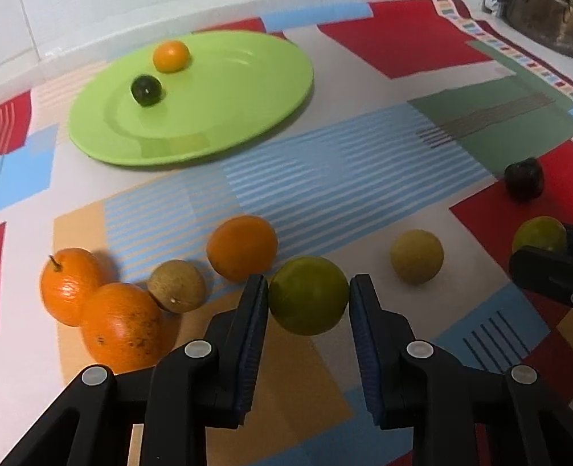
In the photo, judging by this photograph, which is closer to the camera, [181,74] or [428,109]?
[428,109]

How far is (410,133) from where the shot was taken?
24.7cm

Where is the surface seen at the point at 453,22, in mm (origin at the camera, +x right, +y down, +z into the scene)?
(246, -308, 406)

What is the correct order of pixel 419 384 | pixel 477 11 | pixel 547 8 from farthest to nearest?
pixel 477 11, pixel 547 8, pixel 419 384

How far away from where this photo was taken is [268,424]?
13.4 centimetres

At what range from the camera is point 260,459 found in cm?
12.5

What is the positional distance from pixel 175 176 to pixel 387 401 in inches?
7.82

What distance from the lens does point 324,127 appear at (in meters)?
0.25

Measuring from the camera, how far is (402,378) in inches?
2.92

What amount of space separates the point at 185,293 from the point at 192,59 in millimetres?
272

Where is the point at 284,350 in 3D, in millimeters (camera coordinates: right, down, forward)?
(-1, 54, 155)

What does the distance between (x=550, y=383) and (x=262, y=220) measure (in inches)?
6.83

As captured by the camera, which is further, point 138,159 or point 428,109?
point 428,109

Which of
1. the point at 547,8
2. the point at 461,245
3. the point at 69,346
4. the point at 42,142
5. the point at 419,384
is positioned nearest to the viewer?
the point at 419,384

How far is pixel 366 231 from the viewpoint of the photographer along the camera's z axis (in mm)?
194

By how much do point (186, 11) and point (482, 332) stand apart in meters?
0.42

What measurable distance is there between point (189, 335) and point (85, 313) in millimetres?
51

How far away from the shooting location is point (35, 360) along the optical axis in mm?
147

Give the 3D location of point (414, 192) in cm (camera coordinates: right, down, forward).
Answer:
(8.1, -2.4, 21.0)

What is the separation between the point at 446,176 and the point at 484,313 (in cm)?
10.0

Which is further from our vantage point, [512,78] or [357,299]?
[512,78]

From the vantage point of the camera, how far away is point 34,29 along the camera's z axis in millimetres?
269

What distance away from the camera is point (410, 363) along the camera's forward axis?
0.07m
